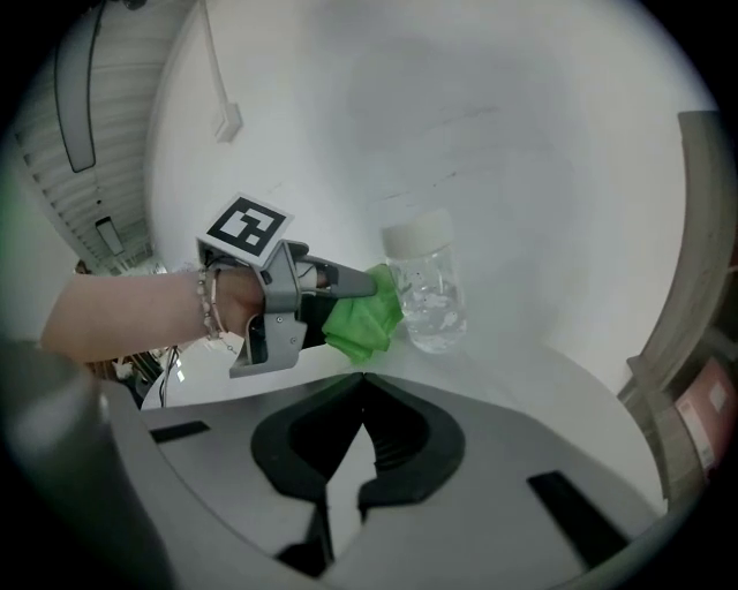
Point x=465, y=146 lies at roughly 20 centimeters from the camera.
The nearer to the camera, of point x=375, y=148 and point x=363, y=347, is point x=363, y=347.
Of point x=321, y=184 and point x=483, y=171, the one farther from the camera is point x=321, y=184.
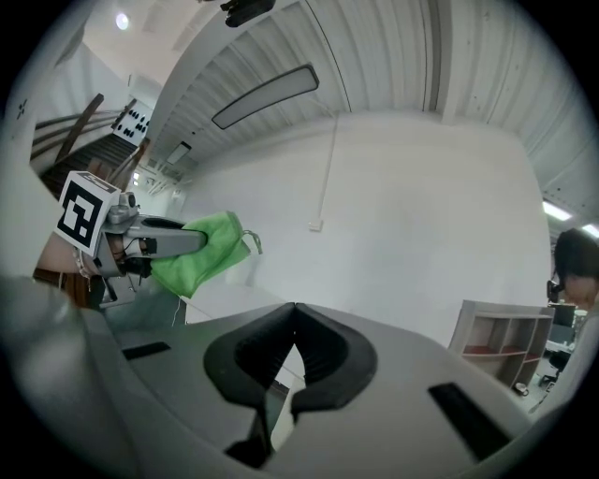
Point x=282, y=118 lies at roughly 141 centimeters from the camera.
The nearer to the camera, of point x=173, y=189 and point x=407, y=194, is point x=407, y=194.
Of point x=387, y=137 and point x=257, y=120, the one farther from the camera is point x=257, y=120.
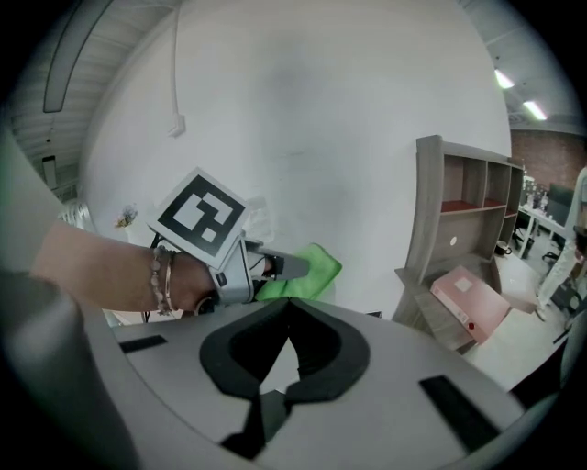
Point x=342, y=206 lies at roughly 53 centimeters from the camera.
The nearer to the camera, of point x=408, y=220 and point x=181, y=297, is point x=181, y=297.
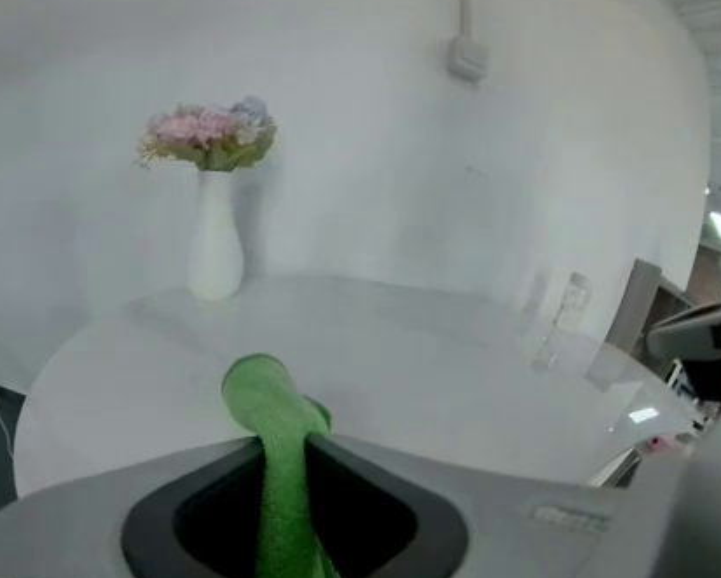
Point x=248, y=255 lies at roughly 58 centimeters from the camera.
The nearer to the camera, of point x=374, y=294 and point x=259, y=350, is point x=259, y=350.
